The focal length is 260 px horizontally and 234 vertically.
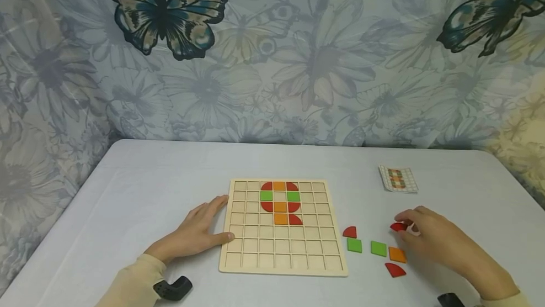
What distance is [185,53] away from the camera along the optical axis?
500mm

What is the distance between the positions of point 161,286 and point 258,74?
0.481 m

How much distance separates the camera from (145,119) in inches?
25.40

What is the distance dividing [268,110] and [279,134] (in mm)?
95

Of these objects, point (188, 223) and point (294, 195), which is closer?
point (188, 223)

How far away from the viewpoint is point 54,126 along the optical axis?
1.623 ft

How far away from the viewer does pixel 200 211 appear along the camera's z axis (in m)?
0.528

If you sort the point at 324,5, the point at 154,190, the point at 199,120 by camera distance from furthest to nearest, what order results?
the point at 199,120 > the point at 154,190 > the point at 324,5

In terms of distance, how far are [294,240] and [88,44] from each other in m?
0.602

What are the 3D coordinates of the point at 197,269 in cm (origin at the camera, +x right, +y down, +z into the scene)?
(-13.1, 22.3, 45.3)

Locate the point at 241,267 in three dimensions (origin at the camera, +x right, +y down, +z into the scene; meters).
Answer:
(-0.055, 0.222, 0.462)

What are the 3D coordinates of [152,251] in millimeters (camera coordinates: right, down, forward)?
(-190, 171, 406)

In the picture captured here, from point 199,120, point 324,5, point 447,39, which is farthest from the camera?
point 199,120

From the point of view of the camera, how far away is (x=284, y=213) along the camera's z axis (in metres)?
0.544

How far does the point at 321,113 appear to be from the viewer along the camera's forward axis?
0.636 meters

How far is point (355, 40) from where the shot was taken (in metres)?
0.493

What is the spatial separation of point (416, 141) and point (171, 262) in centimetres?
68.5

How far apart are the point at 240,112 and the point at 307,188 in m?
0.261

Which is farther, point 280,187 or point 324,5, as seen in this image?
point 280,187

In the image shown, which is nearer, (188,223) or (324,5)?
(324,5)

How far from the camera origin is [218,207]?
1.701ft

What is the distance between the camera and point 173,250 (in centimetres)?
40.7

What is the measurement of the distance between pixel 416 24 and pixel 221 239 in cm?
54.1
